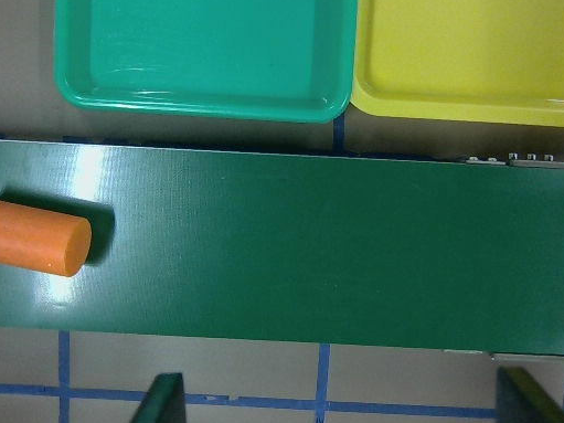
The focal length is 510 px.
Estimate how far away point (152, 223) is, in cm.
40.8
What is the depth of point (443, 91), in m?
0.458
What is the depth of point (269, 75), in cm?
45.2
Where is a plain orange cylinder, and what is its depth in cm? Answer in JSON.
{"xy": [48, 241], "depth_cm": 37.7}
